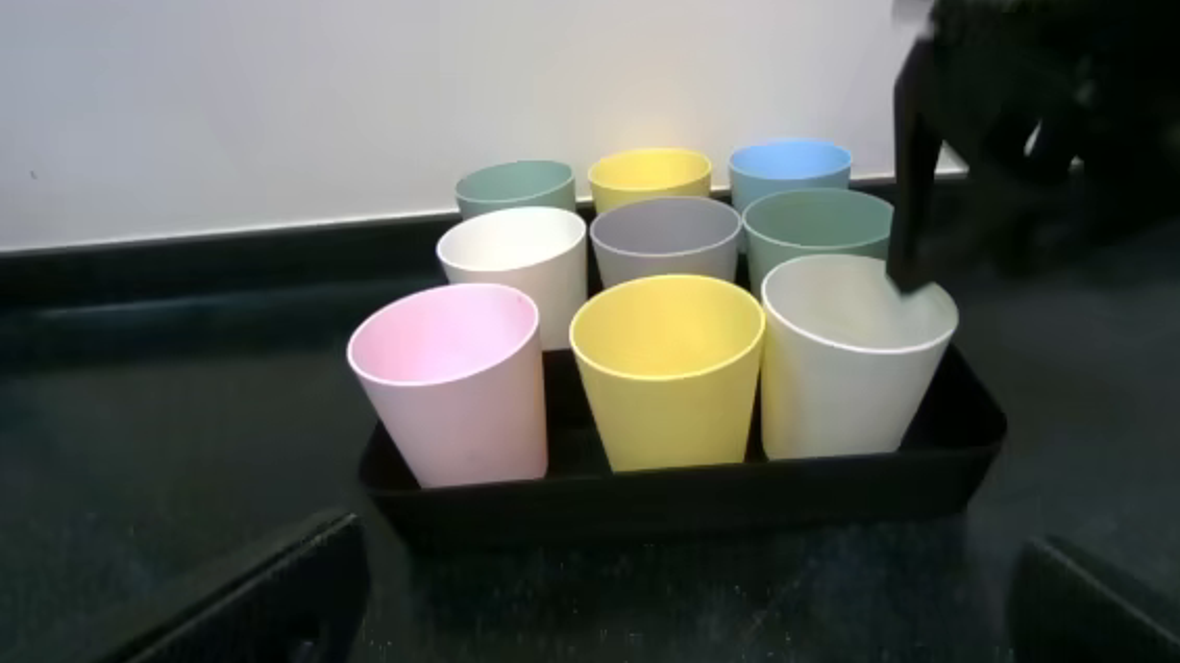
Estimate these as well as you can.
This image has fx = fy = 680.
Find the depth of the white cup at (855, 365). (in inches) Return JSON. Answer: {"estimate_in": 9}
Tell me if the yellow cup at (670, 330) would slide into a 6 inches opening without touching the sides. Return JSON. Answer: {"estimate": true}
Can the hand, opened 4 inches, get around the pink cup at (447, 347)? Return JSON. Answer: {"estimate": true}
